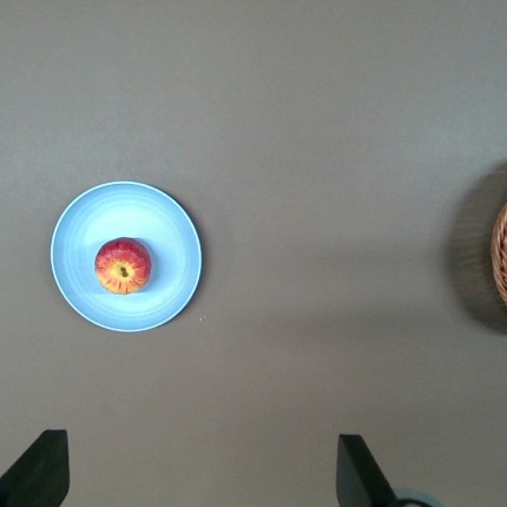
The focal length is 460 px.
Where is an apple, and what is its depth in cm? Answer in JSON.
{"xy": [123, 259], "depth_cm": 55.9}
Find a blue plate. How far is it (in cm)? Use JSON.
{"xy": [123, 209], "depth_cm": 60.7}
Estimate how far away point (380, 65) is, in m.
0.577
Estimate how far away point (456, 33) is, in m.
0.570
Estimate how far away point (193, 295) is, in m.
0.633
